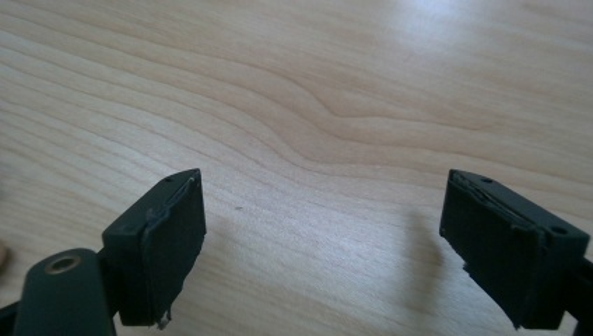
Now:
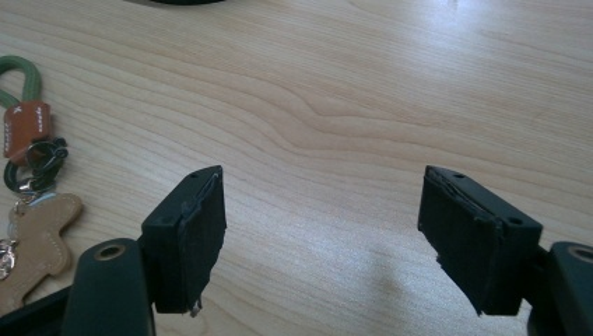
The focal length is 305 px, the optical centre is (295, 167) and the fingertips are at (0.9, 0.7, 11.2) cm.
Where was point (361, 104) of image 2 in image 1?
[389, 100]
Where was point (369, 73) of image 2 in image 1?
[395, 59]
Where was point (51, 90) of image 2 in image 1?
out of view
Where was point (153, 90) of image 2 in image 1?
[111, 81]
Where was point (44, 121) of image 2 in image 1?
out of view
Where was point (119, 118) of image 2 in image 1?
[65, 120]
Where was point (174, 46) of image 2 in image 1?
[139, 22]
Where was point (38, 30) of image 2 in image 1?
out of view
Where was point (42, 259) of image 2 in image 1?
out of view
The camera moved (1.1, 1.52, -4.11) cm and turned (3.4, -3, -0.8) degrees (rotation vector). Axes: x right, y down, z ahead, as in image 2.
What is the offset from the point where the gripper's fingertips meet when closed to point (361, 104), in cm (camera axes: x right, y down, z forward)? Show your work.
In image 1: (389, 100)
Lens distortion: small
With the camera's turn undone = (389, 100) rotated by (-3.4, 3, 0.8) degrees = (406, 119)
Parallax in x = 406 - 361 = 45 px
Pixels from centre = 406 - 295 = 111 px
Depth = (focal length * move right - pixels from centre * move ahead) / parallax = (305 * 1.1 - 111 * (-4.11)) / 45 = (335.5 - (-456.21)) / 45 = 791.71 / 45 = 17.6 cm
Right of the camera = (x - centre x) * depth / focal length = (361 - 295) * 17.6 / 305 = 3.8 cm
Down from the camera = (y - centre y) * depth / focal length = (104 - 167) * 17.6 / 305 = -3.6 cm
Offset = (right, down, depth) - fingertips = (3.8, -3.6, 17.6) - (0.9, 0.7, 11.2) = (2.9, -4.3, 6.4) cm
If I closed now, would that point be between the fingertips? no
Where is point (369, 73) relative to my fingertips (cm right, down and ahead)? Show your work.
In image 1: (395, 59)
Lens distortion: small
With the camera's turn undone = (395, 59) rotated by (-3.4, 3, 0.8) degrees = (412, 79)
Parallax in x = 412 - 369 = 43 px
Pixels from centre = 412 - 295 = 117 px
Depth = (focal length * move right - pixels from centre * move ahead) / parallax = (305 * 1.1 - 117 * (-4.11)) / 43 = (335.5 - (-480.87)) / 43 = 816.37 / 43 = 19.0 cm
Right of the camera = (x - centre x) * depth / focal length = (369 - 295) * 19.0 / 305 = 4.6 cm
Down from the camera = (y - centre y) * depth / focal length = (73 - 167) * 19.0 / 305 = -5.9 cm
Offset = (right, down, depth) - fingertips = (4.6, -5.9, 19.0) - (0.9, 0.7, 11.2) = (3.7, -6.6, 7.8) cm
If I closed now, would that point be between the fingertips? no
